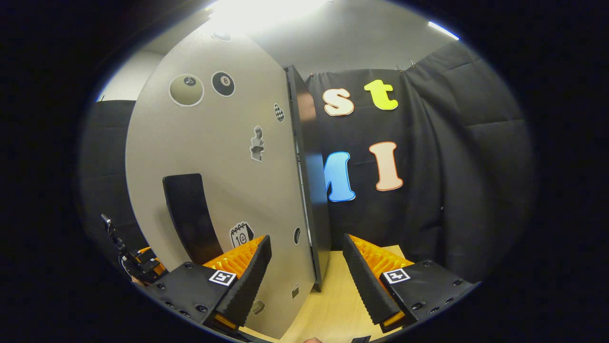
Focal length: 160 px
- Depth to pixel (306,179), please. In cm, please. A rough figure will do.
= 37
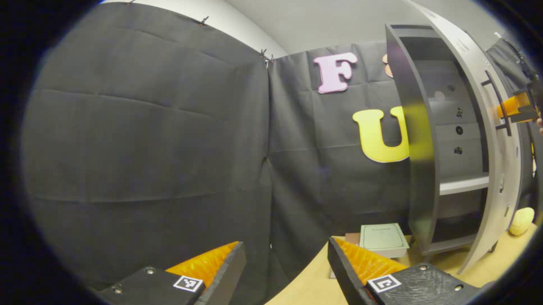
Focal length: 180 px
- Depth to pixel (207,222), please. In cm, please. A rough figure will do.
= 69
